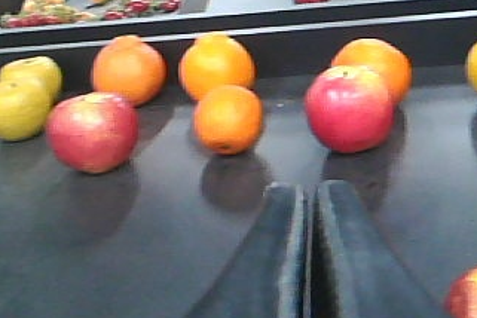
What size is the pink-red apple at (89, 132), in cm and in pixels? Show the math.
Physical size: about 9.5 cm
Edges: (46, 132), (137, 132)
Size in pixels = 137 - 46 = 91 px
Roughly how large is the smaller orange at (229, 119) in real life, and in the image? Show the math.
Physical size: about 7.5 cm
Edges: (193, 119), (262, 119)
Size in pixels = 262 - 193 = 69 px
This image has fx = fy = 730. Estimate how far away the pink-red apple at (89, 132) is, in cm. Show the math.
Depth = focal length * physical size / size in pixels = 730 * 9.5 / 91 = 76.2 cm
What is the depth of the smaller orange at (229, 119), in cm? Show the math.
Depth = focal length * physical size / size in pixels = 730 * 7.5 / 69 = 79.3 cm
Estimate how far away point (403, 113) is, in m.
0.875
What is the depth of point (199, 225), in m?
0.690
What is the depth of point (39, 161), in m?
0.872
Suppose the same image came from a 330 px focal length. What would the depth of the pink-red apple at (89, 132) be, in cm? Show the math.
Depth = focal length * physical size / size in pixels = 330 * 9.5 / 91 = 34.5 cm
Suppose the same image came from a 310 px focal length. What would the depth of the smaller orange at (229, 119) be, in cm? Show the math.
Depth = focal length * physical size / size in pixels = 310 * 7.5 / 69 = 33.7 cm
